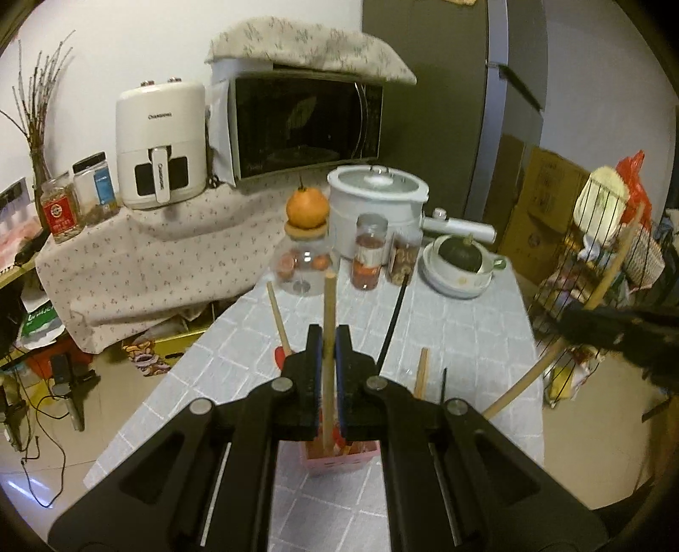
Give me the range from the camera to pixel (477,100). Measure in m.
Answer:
0.564 meters.
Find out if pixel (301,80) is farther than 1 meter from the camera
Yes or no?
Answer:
No.
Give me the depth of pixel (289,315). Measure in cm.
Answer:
46.4 centimeters.
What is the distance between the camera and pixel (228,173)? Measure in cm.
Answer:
57.4 centimeters.
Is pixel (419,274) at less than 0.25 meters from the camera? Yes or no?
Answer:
No.
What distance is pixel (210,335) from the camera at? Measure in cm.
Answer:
41.0 centimeters.
